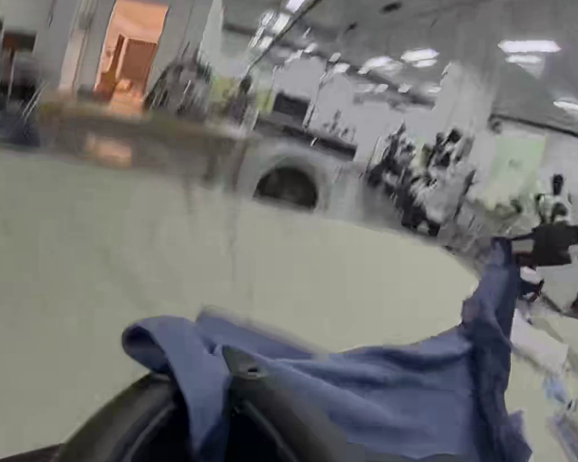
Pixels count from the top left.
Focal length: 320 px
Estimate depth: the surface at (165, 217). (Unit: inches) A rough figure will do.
about 29 in
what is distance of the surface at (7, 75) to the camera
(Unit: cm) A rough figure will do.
about 323 cm
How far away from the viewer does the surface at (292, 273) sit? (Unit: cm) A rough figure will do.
about 72 cm
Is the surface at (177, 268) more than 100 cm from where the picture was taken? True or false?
false
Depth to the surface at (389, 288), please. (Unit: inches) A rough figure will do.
about 33 in
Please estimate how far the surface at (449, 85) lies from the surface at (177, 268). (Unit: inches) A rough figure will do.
about 292 in
